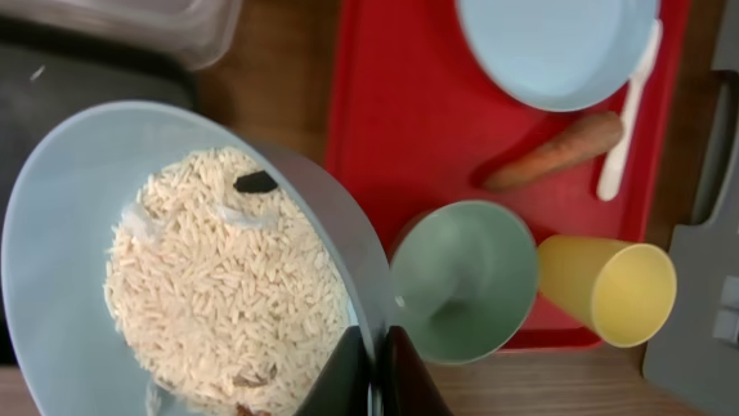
- What is the distance between the camera and the spot at x=264, y=43? No need to be exact. Answer in a sentence.
- The image puts the spot at x=264, y=43 at a depth of 0.28 metres.
- Is it the spot at x=140, y=116 or the spot at x=657, y=189 that's farther from the camera? Answer in a sentence.
- Of the spot at x=140, y=116 and the spot at x=657, y=189, the one with the larger depth is the spot at x=657, y=189.
- In this photo, does the spot at x=413, y=228 lie less than 0.1 metres from the point the shot was taken from? True or false?
- False
- I'd like to know the distance between the spot at x=500, y=180 and the spot at x=610, y=36. No need to be exact. Answer in a sentence.
- Going straight from the spot at x=500, y=180 to the spot at x=610, y=36 covers 0.16 metres.
